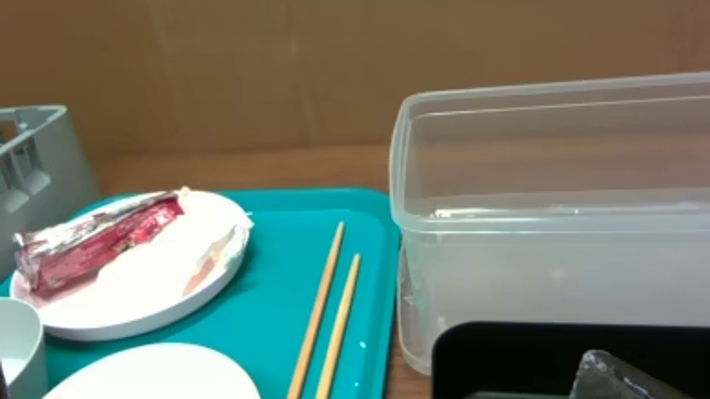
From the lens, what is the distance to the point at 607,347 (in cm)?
30.9

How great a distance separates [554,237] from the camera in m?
0.285

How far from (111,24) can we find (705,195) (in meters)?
0.565

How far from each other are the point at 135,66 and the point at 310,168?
22.7 centimetres

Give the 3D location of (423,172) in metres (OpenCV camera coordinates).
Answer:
(0.051, -0.021, 0.461)

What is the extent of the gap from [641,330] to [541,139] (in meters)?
0.184

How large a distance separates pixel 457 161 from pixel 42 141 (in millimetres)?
360

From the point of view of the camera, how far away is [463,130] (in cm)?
45.0

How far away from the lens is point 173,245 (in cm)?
47.8

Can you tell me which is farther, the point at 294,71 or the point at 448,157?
the point at 294,71

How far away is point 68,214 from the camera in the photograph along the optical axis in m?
0.527

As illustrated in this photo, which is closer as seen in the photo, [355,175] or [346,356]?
[346,356]

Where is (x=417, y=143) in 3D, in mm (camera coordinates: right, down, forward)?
(45, -42, 443)

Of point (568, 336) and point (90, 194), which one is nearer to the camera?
point (568, 336)

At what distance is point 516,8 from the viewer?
54.7cm

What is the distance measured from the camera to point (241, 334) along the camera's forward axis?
1.265ft

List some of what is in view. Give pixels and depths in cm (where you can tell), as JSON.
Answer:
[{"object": "chopsticks", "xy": [332, 359], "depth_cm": 35.2}, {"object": "clear tub", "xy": [638, 225]}]

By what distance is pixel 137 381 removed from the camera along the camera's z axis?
12.12 inches
